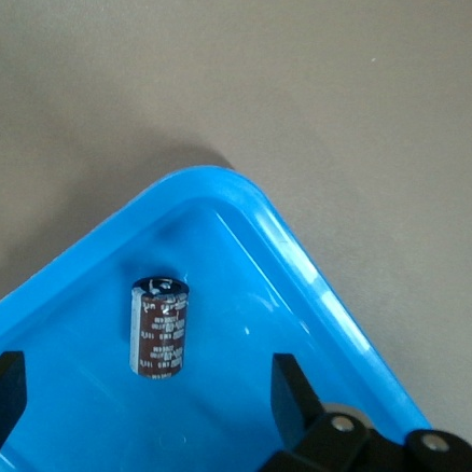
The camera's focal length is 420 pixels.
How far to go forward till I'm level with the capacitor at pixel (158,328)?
44 mm
